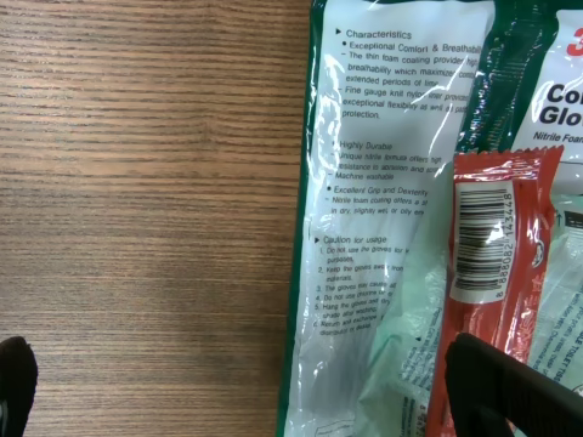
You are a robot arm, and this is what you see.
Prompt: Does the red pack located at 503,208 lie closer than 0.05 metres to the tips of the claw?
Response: no

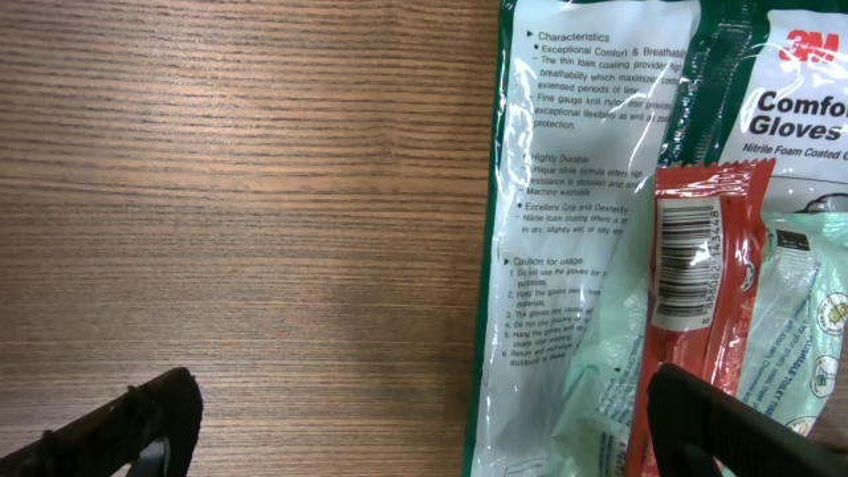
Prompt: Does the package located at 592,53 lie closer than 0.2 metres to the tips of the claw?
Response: yes

